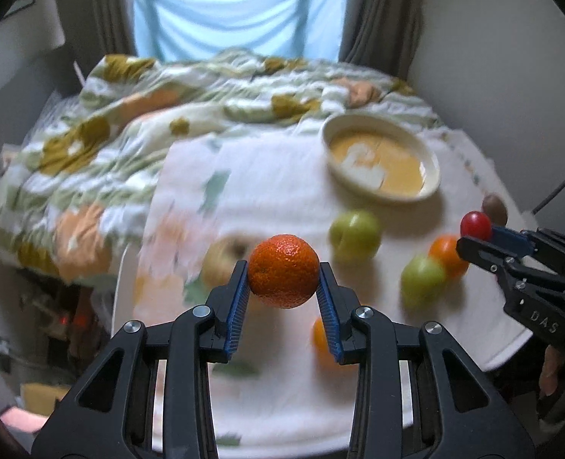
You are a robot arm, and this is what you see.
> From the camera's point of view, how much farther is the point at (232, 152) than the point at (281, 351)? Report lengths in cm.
Roughly 13.4 cm.
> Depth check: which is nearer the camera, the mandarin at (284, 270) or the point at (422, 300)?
The mandarin at (284, 270).
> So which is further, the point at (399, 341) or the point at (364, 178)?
The point at (364, 178).
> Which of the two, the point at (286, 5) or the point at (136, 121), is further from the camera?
The point at (286, 5).
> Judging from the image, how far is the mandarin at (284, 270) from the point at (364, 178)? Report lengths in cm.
Roughly 25.4 cm.
